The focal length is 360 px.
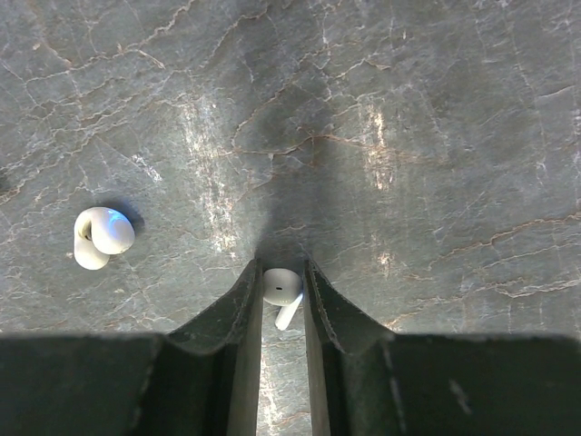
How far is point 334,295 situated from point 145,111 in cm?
9.4

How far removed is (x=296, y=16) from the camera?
116 mm

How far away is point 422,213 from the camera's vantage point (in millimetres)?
140

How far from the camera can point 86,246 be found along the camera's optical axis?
5.64 inches

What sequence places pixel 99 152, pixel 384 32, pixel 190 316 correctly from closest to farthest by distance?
pixel 384 32
pixel 99 152
pixel 190 316

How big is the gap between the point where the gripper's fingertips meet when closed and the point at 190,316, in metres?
0.05

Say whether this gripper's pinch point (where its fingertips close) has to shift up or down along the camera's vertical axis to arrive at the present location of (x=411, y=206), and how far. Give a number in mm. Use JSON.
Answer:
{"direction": "up", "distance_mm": 25}

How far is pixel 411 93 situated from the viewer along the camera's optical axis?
12.3cm

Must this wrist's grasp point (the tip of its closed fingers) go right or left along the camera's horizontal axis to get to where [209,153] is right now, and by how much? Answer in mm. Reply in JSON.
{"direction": "left", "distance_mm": 28}

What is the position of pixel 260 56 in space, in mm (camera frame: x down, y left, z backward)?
(-55, 10, -121)

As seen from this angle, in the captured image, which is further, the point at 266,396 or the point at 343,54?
the point at 266,396

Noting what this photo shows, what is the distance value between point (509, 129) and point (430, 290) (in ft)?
0.23

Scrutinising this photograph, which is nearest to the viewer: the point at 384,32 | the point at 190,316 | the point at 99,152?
the point at 384,32

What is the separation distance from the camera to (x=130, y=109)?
130 millimetres

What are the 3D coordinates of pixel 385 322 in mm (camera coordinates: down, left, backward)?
(47, -44, -161)

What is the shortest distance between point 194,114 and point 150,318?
0.320ft

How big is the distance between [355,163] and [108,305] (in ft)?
0.42

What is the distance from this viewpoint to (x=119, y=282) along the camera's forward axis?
16.0cm

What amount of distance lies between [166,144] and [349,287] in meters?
0.10

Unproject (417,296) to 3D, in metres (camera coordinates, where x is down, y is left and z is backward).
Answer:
(0.034, -0.056, -0.155)

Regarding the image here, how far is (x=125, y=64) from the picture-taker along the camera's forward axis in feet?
0.41

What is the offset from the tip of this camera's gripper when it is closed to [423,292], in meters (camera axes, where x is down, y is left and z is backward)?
(0.011, -0.060, -0.005)

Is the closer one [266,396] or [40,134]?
[40,134]

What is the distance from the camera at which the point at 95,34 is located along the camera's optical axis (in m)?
0.12

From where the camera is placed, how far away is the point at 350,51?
11.9 cm

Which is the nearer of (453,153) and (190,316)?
(453,153)

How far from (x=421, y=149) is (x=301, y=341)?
101mm
